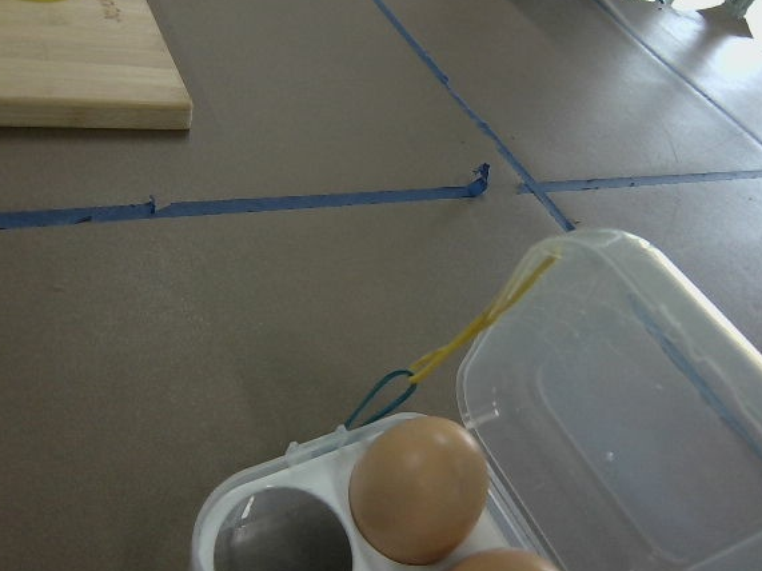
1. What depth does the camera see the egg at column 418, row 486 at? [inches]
7.4 inches
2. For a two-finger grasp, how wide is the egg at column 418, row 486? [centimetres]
4.6 centimetres
